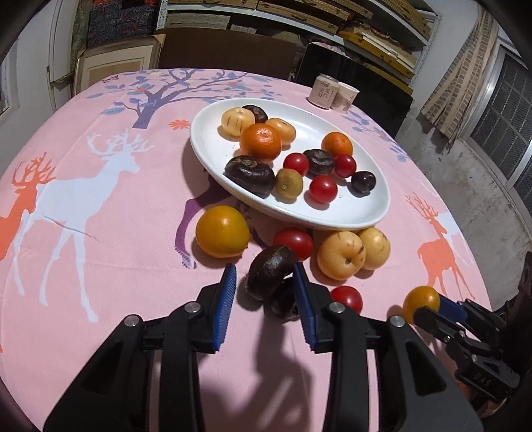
> Suppose the wrist-camera picture is spun 180 degrees. Of the red tomato at (294, 239) or the dark chestnut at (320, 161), which ends up closer to the image's bottom?
The dark chestnut.
> In top-left-origin pixel coordinates, would checking whether the y of the dark brown wrinkled fruit at (276, 261) exceeds the y of the dark chestnut return true?
Yes.
> If I push the white oval plate at (349, 212) from its right side, will it move away from the centre or toward the centre of the photo?
Toward the centre.
> Starting at the camera, which would the arm touch after the shorter straight move, the dark chestnut or the dark brown wrinkled fruit at (276, 261)?
The dark brown wrinkled fruit.
> In a depth map coloured red for near and blue for far, would the dark chestnut be bluer than the dark brown wrinkled fruit at (276, 261)?
Yes.
